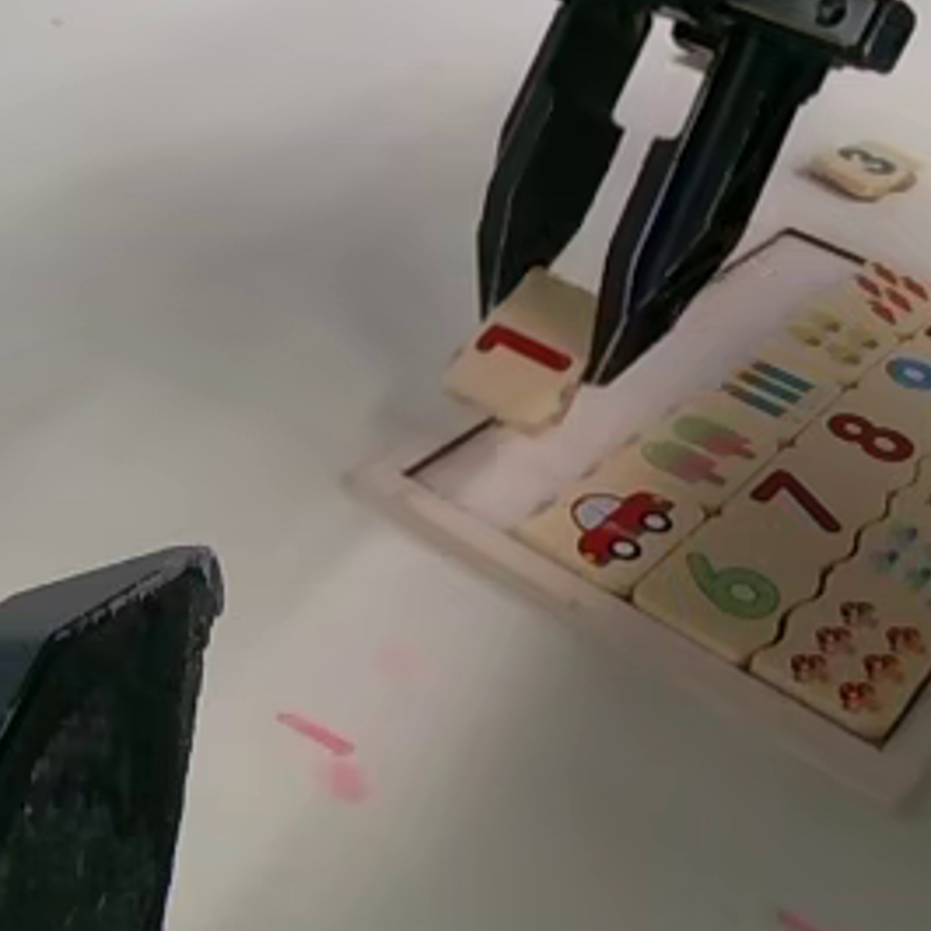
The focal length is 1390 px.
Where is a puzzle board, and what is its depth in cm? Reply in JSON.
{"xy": [813, 512], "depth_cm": 30.9}
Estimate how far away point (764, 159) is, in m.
0.291
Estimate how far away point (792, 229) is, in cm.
43.7
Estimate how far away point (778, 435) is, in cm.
33.0
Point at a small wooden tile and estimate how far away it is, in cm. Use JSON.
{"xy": [519, 372], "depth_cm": 29.7}
